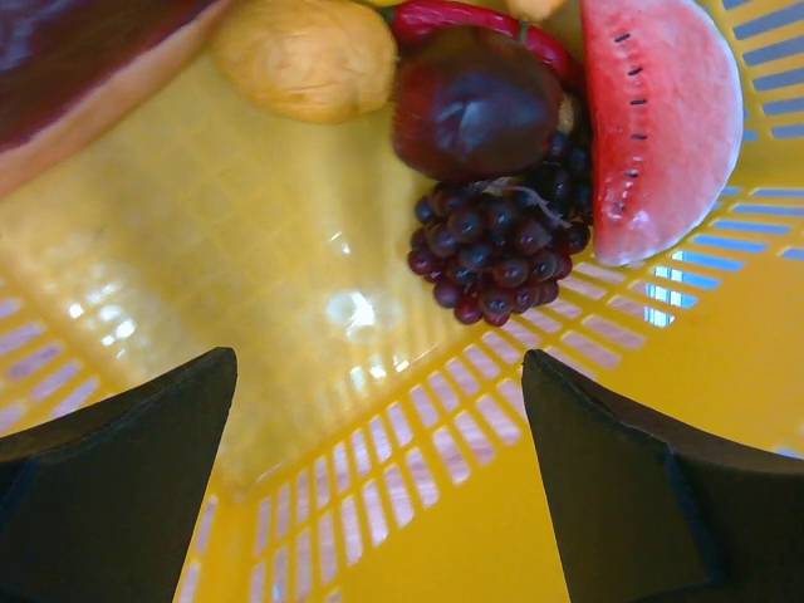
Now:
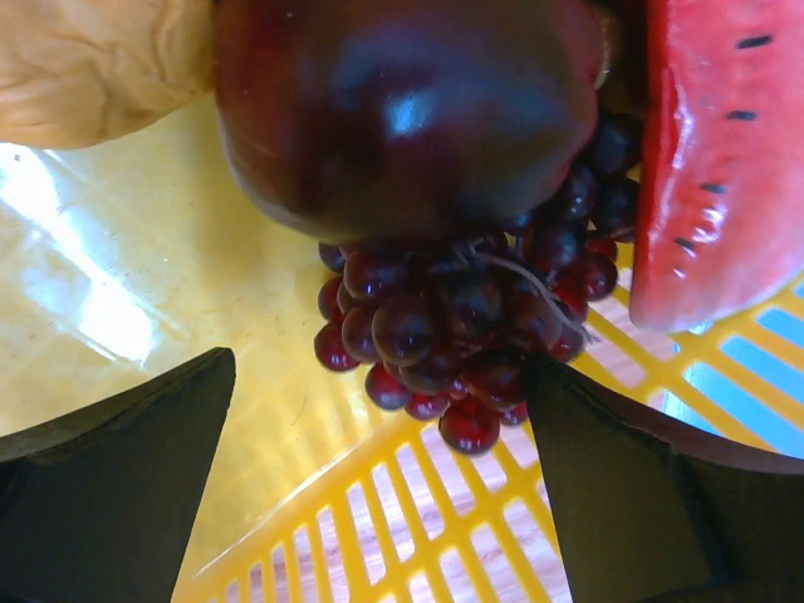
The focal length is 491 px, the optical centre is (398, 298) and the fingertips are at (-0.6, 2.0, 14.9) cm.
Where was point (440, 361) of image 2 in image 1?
[481, 249]
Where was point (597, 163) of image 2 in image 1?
[570, 167]
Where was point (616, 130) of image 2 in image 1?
[579, 150]
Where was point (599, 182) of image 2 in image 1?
[572, 178]
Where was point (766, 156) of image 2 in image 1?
[655, 157]
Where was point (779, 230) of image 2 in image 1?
[672, 201]
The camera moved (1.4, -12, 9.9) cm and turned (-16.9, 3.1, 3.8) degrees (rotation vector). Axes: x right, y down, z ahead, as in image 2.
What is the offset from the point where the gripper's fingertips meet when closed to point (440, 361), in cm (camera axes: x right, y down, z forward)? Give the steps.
Match in image 1: (481, 249)
Lens distortion: small
Corrected for the turn = (481, 249) rotated by (16.9, -3.1, -3.8) degrees = (450, 90)
Parallax in y = 90 − 361 = -271 px
Pixels from centre = 90 − 298 = -208 px
Depth = (focal length × move down − pixels from centre × move ahead) ÷ parallax = (491 × (-12) − (-208) × 9.9) ÷ (-271) = (-5892 − (-2059.2)) ÷ (-271) = -3832.8 ÷ (-271) = 14.1 cm
Right of the camera = (x − centre x) × depth ÷ focal length = (440 − 398) × 14.1 ÷ 491 = 1.2 cm
Down from the camera = (y − centre y) × depth ÷ focal length = (361 − 298) × 14.1 ÷ 491 = 1.8 cm
Offset = (right, down, depth) − fingertips = (1.2, 1.8, 14.1) − (-0.6, 2.0, 14.9) = (1.8, -0.2, -0.8) cm
Between the fingers? yes
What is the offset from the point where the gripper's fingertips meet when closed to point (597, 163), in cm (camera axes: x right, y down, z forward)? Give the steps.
Match in image 1: (570, 167)
Lens distortion: small
Corrected for the turn = (570, 167) rotated by (16.9, -3.1, -3.8) degrees = (547, -15)
Parallax in y = -15 − 163 = -178 px
Pixels from centre = -15 − 298 = -313 px
Depth = (focal length × move down − pixels from centre × move ahead) ÷ parallax = (491 × (-12) − (-313) × 9.9) ÷ (-178) = (-5892 − (-3098.7)) ÷ (-178) = -2793.3 ÷ (-178) = 15.7 cm
Right of the camera = (x − centre x) × depth ÷ focal length = (597 − 398) × 15.7 ÷ 491 = 6.4 cm
Down from the camera = (y − centre y) × depth ÷ focal length = (163 − 298) × 15.7 ÷ 491 = -4.3 cm
Offset = (right, down, depth) − fingertips = (6.4, -4.3, 15.7) − (-0.6, 2.0, 14.9) = (7.0, -6.3, 0.8) cm
Between the fingers? no
